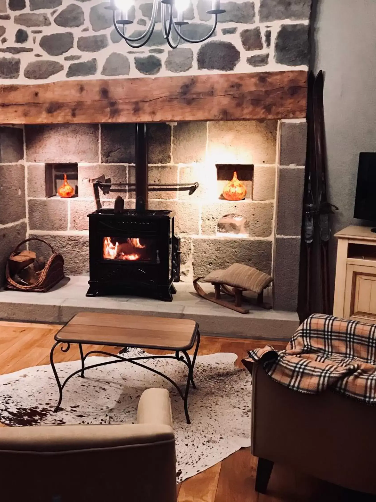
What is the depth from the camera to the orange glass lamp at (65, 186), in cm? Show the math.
Edge pixels: (66, 174), (66, 198)
Real size across the line of sight ≈ 22.2 cm
Apparent size = 198 - 174 = 24 px
Focal length ≈ 540 px
Depth = focal length × real size / apparent size = 540 × 22.2 / 24 = 499.5 cm
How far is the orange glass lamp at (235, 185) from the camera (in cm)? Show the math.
Edge pixels: (235, 171), (235, 201)
Real size across the line of sight ≈ 24.7 cm
Apparent size = 201 - 171 = 30 px
Depth = focal length × real size / apparent size = 540 × 24.7 / 30 = 444.6 cm
